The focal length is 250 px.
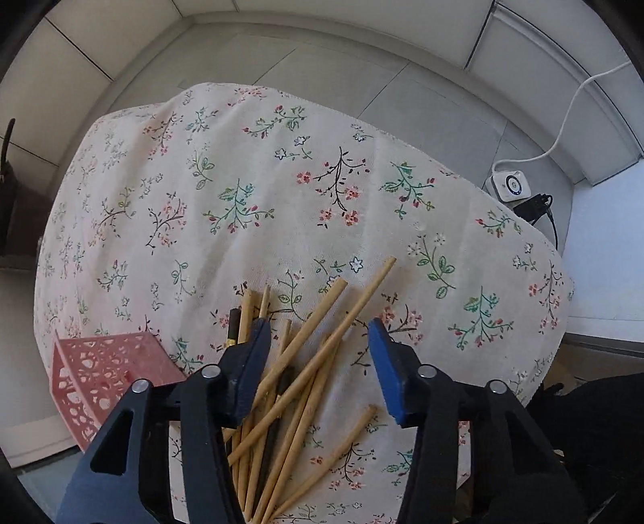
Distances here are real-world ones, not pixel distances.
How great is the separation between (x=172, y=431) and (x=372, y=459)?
0.591 ft

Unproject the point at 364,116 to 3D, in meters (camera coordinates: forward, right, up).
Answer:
(0.459, 0.089, 0.314)

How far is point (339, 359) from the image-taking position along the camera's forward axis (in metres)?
0.158

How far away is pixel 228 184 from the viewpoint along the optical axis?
0.179 meters

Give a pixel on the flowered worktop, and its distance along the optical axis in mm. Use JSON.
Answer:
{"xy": [241, 193], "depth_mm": 177}

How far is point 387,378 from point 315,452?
0.121 meters

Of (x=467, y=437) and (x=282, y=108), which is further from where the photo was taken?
(x=282, y=108)

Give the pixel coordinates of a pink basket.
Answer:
(100, 370)

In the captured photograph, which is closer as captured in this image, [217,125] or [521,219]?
[521,219]

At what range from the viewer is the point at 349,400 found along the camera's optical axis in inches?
6.08

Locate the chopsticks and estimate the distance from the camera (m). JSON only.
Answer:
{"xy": [305, 375], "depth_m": 0.150}

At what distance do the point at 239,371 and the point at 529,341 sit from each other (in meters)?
0.208

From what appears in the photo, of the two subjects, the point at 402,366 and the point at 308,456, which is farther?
the point at 308,456

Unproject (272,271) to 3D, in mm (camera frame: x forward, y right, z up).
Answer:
(169, -35, -5)

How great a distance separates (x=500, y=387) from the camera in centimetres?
6.2

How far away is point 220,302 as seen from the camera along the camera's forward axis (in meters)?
0.170

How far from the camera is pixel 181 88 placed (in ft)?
1.747

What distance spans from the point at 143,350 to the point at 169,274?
0.067 m

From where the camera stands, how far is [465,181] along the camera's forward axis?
0.166 metres

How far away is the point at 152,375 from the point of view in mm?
136
